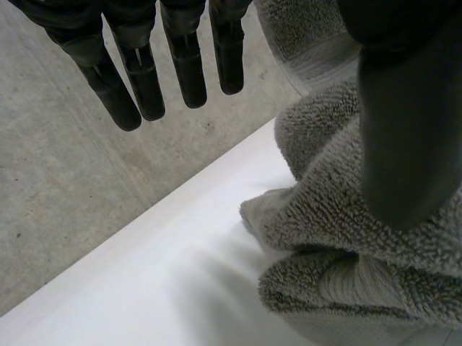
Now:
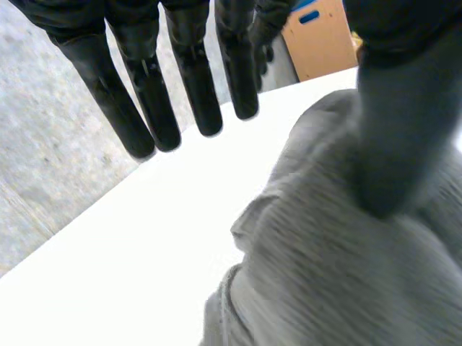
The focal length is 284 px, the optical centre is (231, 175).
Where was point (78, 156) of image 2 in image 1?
[181, 120]
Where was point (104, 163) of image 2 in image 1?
[207, 130]
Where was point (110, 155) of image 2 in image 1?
[214, 122]
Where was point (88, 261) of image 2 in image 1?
[191, 236]
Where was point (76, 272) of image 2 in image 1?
[176, 248]
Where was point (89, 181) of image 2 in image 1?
[190, 149]
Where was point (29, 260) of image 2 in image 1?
[126, 229]
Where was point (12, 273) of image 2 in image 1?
[110, 240]
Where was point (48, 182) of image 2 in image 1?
[149, 146]
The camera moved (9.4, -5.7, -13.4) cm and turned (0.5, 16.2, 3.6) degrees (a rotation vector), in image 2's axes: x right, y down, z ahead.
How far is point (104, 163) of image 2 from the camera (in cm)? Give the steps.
Same point in image 1: (207, 130)
Lens distortion: small
Without the rotation = (207, 130) rotated by (-0.5, -16.2, -3.6) degrees = (119, 134)
Disparity in y = 134 − 163 = -29 px
Pixels from centre = 134 − 175 = -41 px
Depth = (focal length × move down − pixels from centre × move ahead) / disparity = (284 × (-5.7) − (-41) × (-13.4)) / (-29) = (-1618.8 − 549.4) / (-29) = -2168.2 / (-29) = 74.8 cm
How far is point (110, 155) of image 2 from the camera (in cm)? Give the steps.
Same point in image 1: (214, 122)
Lens distortion: small
Without the rotation = (214, 122) rotated by (-0.5, -16.2, -3.6) degrees = (126, 125)
Disparity in y = 125 − 155 = -30 px
Pixels from centre = 125 − 175 = -50 px
Depth = (focal length × move down − pixels from centre × move ahead) / disparity = (284 × (-5.7) − (-50) × (-13.4)) / (-30) = (-1618.8 − 670) / (-30) = -2288.8 / (-30) = 76.3 cm
